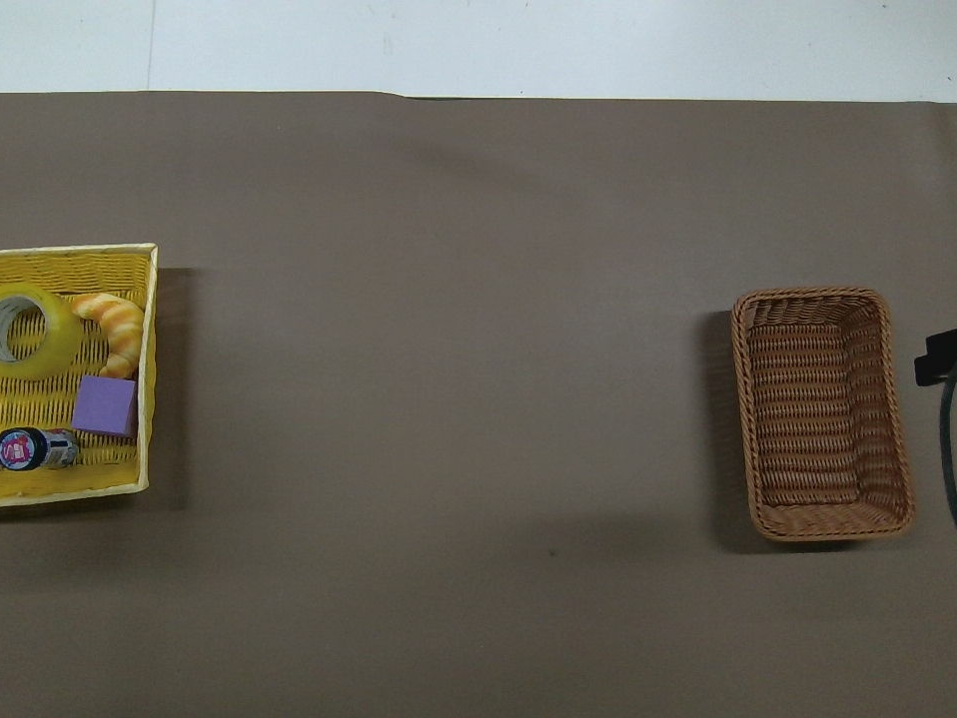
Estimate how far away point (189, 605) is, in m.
0.831
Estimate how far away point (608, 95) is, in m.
0.937
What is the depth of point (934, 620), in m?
0.843
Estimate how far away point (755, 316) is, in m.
0.858
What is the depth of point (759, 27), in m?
0.959
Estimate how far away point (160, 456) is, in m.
0.856
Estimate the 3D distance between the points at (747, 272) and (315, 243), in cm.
56.9
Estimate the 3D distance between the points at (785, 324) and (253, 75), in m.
0.780
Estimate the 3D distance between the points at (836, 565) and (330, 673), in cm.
63.9
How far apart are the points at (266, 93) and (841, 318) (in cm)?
80.5
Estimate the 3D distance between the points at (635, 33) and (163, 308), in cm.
74.5
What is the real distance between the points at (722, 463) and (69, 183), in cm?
92.7
